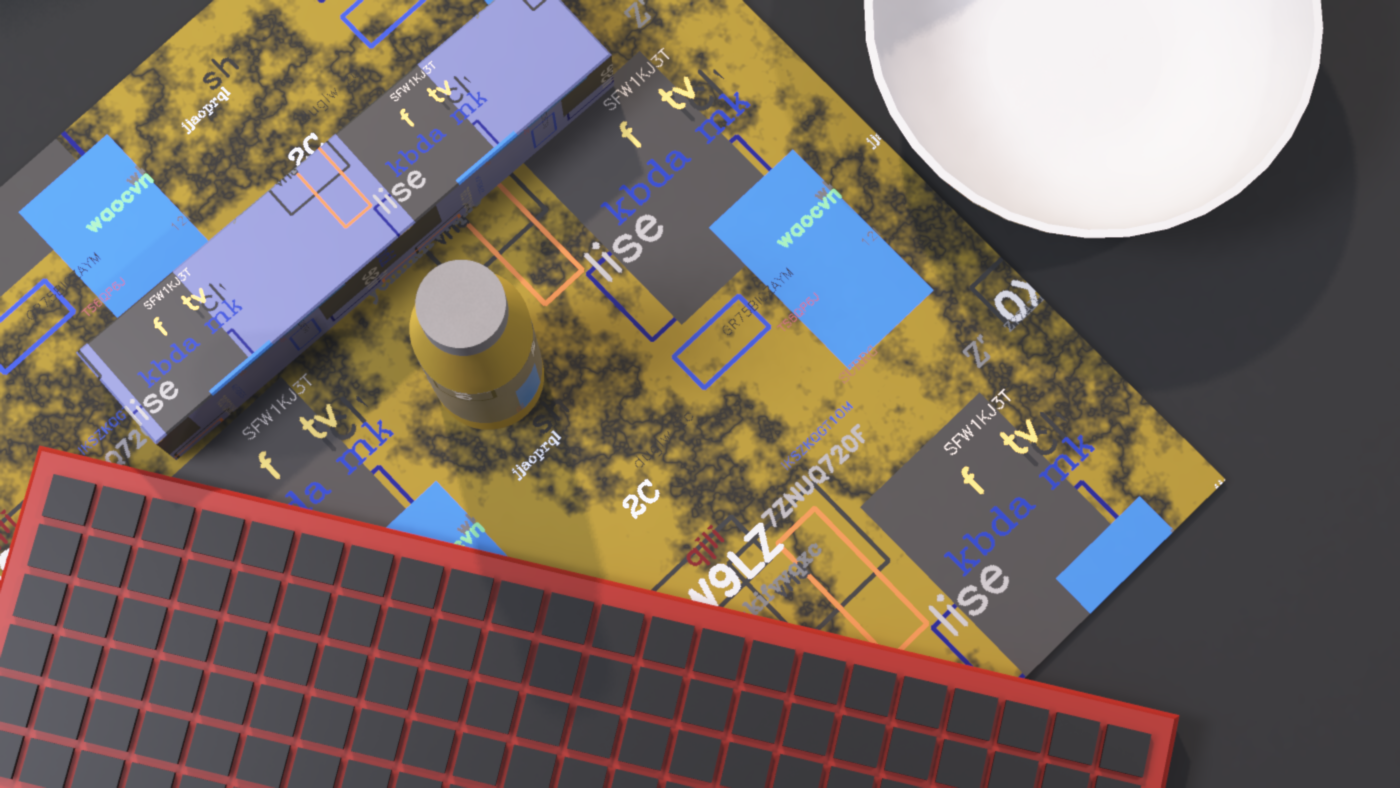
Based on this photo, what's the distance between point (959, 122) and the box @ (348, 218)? 9.3 inches
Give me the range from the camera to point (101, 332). 34.7 inches
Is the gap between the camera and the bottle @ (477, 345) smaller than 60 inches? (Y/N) Y
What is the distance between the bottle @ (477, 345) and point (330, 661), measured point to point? 6.1 inches
